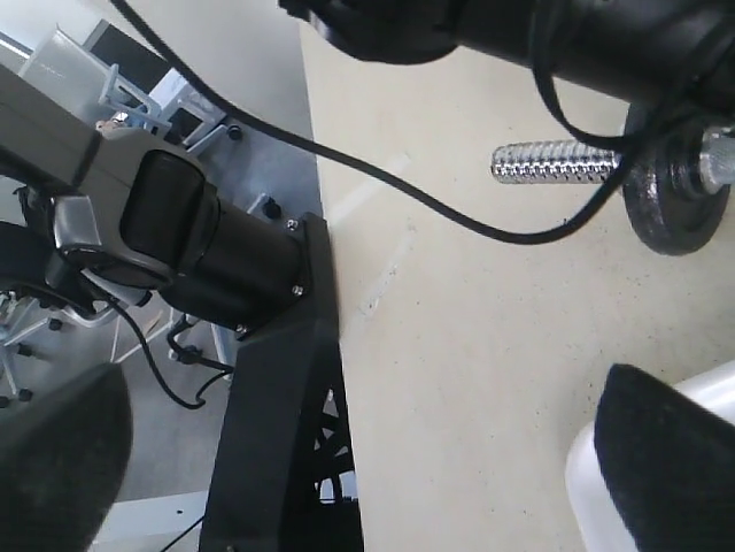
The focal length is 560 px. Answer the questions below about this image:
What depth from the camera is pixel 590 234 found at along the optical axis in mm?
343

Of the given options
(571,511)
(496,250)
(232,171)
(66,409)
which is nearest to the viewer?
(66,409)

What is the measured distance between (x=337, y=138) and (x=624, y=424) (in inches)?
19.84

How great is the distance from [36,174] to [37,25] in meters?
3.299

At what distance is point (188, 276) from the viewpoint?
1.385 feet

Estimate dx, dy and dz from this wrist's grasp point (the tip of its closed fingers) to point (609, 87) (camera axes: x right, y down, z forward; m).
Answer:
(0.083, -0.088, 0.074)

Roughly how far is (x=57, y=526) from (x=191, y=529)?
52.2 cm

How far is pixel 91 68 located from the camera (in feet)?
8.599

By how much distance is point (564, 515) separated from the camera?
0.919ft

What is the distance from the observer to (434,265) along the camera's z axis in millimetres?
414

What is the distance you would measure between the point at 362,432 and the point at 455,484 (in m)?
0.082

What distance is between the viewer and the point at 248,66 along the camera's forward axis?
88.4 cm

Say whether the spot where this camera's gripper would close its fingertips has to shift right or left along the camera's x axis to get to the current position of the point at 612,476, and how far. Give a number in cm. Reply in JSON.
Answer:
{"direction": "right", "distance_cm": 4.8}

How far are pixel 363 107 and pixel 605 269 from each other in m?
0.323

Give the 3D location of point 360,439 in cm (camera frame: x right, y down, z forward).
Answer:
(-0.4, 12.8, 38.8)

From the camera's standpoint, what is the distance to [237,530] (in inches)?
18.27

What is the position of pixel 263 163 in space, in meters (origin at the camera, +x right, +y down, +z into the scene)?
(-0.467, -0.404, 2.592)

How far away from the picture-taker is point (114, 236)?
0.391 meters

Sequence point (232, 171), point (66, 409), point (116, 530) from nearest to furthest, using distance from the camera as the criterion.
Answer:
1. point (66, 409)
2. point (116, 530)
3. point (232, 171)

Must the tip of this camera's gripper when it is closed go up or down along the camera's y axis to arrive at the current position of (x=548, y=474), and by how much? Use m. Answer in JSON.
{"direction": "down", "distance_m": 0.083}

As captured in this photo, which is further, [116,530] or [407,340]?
[116,530]

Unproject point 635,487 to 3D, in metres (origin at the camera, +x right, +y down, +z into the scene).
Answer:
(0.048, 0.042, 0.101)

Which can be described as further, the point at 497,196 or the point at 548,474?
the point at 497,196

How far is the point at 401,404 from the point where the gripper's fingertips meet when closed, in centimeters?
26.9

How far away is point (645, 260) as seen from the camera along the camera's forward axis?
31.4cm

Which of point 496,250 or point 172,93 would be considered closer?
point 496,250

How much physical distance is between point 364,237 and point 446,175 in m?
0.087
